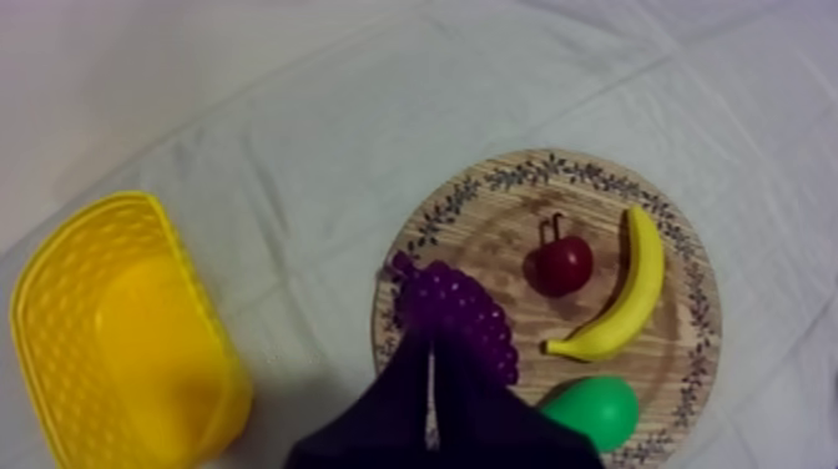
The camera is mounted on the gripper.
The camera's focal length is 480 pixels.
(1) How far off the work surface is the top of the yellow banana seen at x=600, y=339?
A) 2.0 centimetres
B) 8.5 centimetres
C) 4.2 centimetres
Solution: C
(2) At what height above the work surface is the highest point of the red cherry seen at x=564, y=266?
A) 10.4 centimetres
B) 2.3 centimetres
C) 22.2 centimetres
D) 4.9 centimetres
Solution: D
